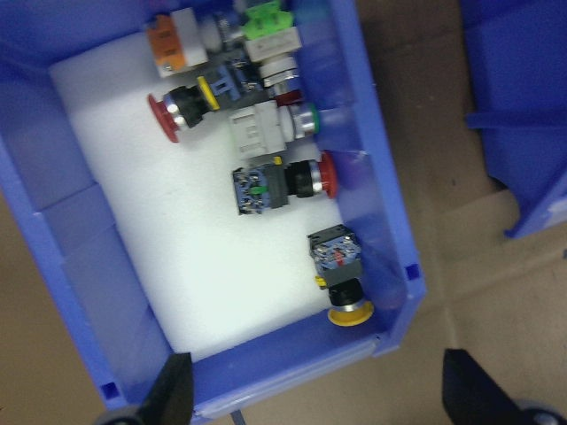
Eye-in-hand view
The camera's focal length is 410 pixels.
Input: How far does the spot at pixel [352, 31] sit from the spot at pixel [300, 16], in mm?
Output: 60 mm
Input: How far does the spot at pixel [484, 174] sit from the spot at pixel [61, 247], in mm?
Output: 362 mm
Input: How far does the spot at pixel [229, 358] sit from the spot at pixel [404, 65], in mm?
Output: 298 mm
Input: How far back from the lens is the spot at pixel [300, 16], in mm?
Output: 263 mm
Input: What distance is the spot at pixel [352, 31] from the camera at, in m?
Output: 0.218 m
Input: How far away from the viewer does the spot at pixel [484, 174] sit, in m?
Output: 0.395 m
